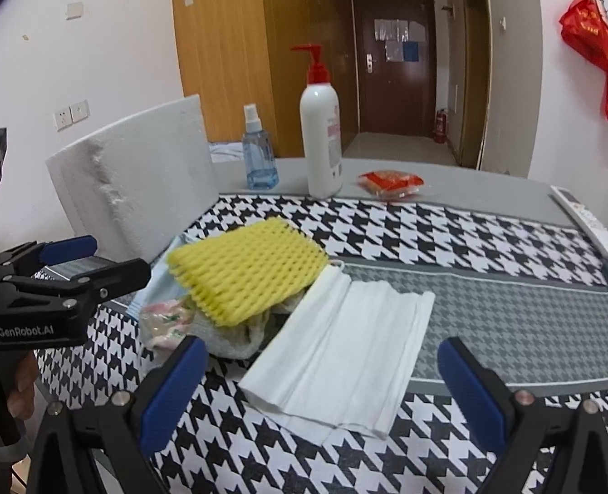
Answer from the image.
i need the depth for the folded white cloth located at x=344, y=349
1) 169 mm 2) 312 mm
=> 1
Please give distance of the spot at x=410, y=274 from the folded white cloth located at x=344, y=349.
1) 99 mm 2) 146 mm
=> 1
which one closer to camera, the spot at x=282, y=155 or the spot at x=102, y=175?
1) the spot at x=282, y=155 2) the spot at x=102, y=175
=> 2
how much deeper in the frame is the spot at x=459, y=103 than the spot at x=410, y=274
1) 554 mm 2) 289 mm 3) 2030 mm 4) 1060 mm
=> 3
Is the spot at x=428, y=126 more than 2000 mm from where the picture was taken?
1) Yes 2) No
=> 1
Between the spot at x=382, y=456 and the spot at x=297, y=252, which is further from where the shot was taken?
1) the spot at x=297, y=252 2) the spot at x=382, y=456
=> 1
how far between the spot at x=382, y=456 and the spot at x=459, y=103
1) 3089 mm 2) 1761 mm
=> 1
